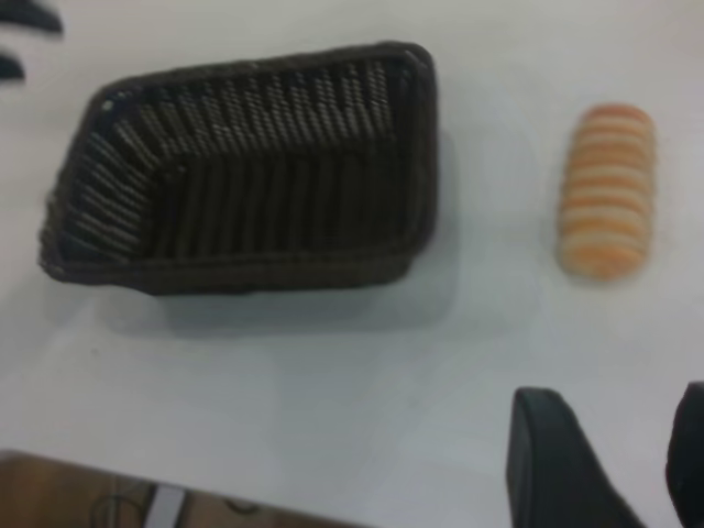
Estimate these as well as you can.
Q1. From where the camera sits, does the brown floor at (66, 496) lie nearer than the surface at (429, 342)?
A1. no

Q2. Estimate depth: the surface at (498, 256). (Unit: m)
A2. Estimated at 0.508 metres.

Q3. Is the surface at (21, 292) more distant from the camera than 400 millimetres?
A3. yes

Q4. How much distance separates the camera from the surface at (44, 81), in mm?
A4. About 758 millimetres.

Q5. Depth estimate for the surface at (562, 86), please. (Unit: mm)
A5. Estimated at 576 millimetres.

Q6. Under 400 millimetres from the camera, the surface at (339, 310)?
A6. no

